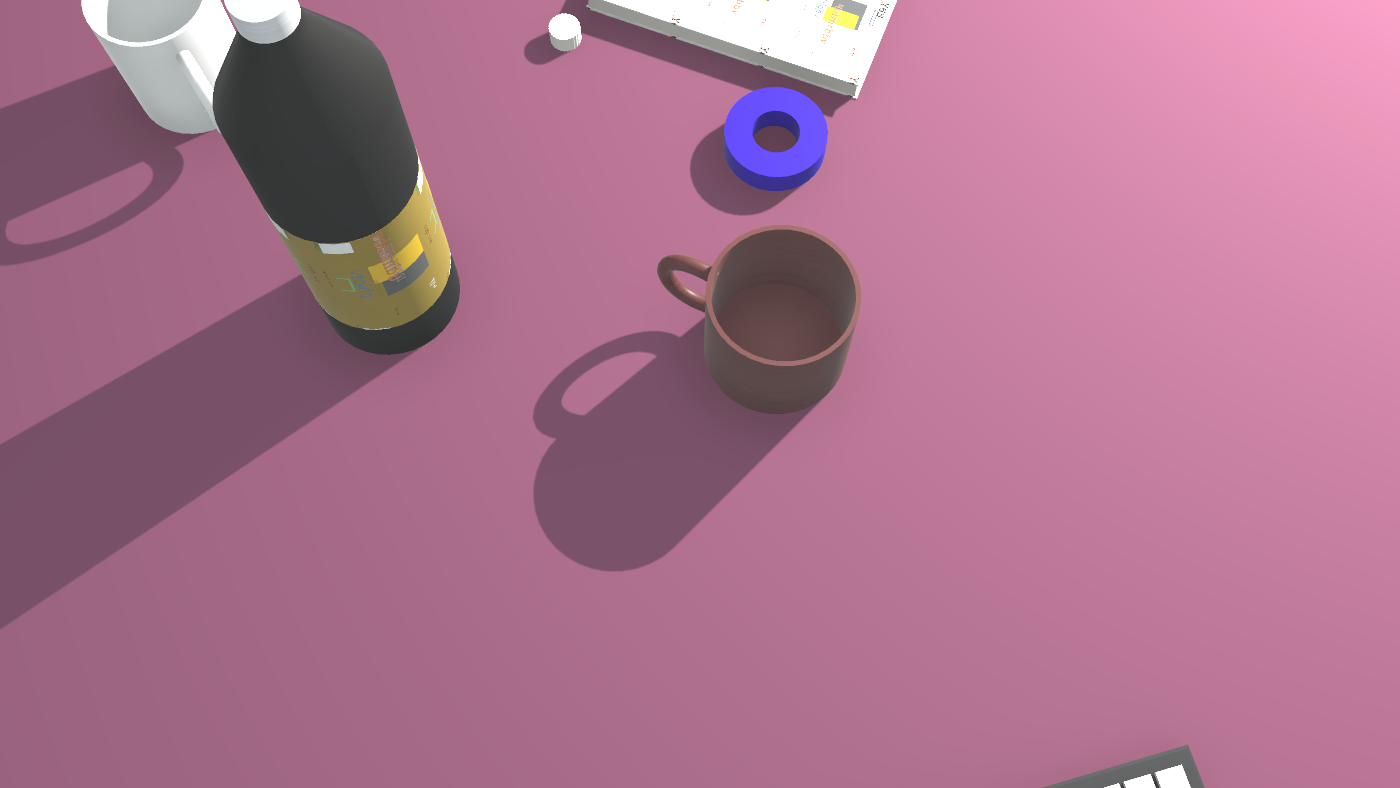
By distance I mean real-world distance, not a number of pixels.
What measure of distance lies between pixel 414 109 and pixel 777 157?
251 millimetres

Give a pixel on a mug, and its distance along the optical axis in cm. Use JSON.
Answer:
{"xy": [168, 60], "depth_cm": 88.5}

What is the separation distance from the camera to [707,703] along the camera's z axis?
0.829m

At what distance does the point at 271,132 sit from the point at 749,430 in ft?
1.149

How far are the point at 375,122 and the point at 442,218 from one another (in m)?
0.246

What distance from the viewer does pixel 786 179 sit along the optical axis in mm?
937

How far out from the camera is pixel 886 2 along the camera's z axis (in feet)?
3.233

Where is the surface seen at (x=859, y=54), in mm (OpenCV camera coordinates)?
(109, -232, 970)

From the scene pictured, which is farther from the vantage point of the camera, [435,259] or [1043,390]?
[1043,390]

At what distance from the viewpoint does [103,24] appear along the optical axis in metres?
0.905

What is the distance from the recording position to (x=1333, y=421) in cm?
89.6

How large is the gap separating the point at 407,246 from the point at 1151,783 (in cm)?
51.5

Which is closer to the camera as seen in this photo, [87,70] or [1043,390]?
[1043,390]

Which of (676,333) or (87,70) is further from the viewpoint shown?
(87,70)

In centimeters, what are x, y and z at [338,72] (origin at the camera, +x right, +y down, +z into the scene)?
(-17.1, -15.2, 67.1)

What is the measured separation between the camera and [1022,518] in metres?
0.871

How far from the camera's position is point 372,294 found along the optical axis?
0.822 metres

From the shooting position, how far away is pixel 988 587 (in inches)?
33.68
